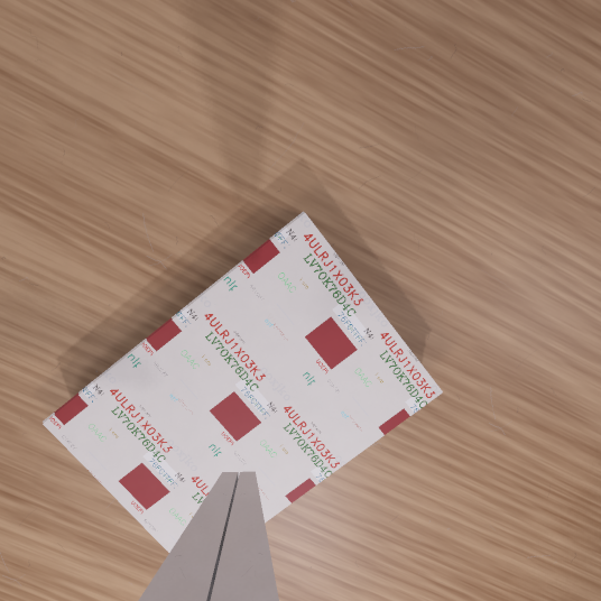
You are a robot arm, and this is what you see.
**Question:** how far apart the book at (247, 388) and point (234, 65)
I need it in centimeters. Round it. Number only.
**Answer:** 17

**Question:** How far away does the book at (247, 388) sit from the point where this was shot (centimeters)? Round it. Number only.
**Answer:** 21

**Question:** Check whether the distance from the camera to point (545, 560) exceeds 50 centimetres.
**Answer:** no

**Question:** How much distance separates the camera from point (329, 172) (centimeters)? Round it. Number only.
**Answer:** 22

